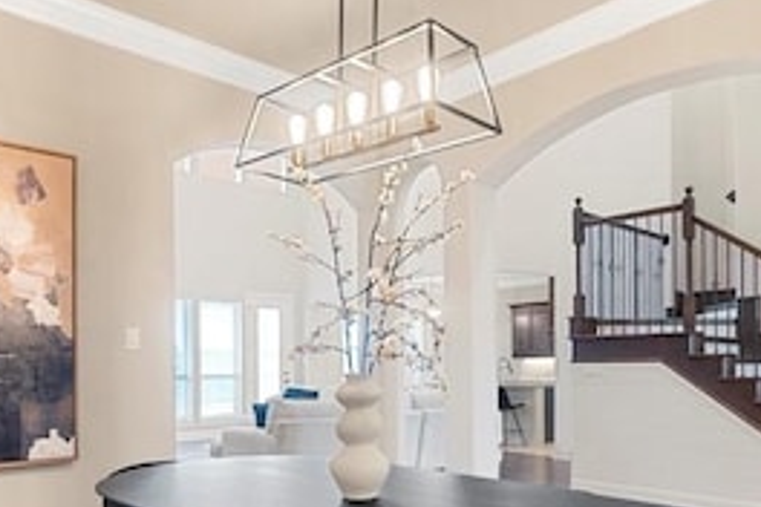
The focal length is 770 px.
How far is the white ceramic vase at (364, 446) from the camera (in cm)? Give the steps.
Edge pixels: (368, 376), (357, 502)
Physical size ≈ 35.8 cm
Size in the image = sqrt((368 - 357)^2 + (502 - 376)^2) = 126 px
Distance = focal length * physical size / size in the image = 770 * 35.8 / 126 = 218.8 cm
